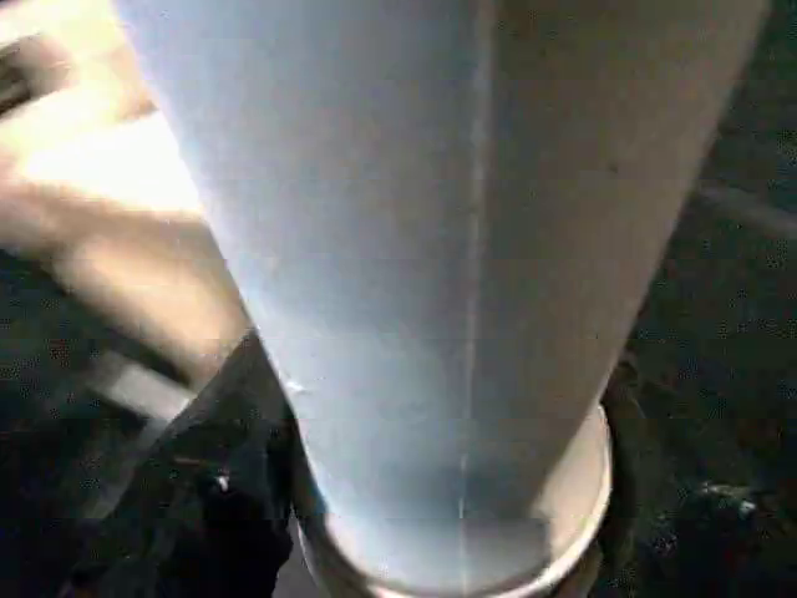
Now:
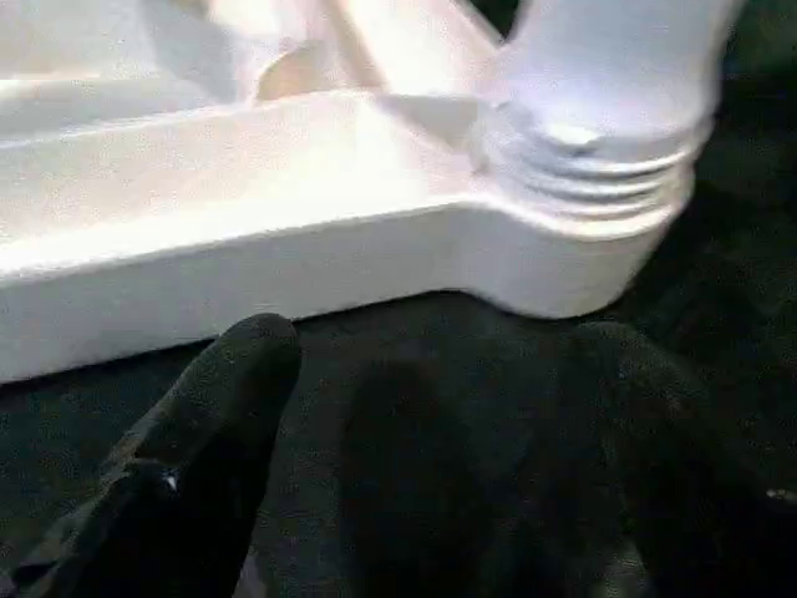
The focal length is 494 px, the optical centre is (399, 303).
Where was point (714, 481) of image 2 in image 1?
on the gripper
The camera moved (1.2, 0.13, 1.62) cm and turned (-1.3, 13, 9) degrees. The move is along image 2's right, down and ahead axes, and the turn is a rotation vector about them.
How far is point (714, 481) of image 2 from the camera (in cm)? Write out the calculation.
Same point in image 1: it moves with the camera, so can't triangulate
Depth by eye: about 6.6 cm
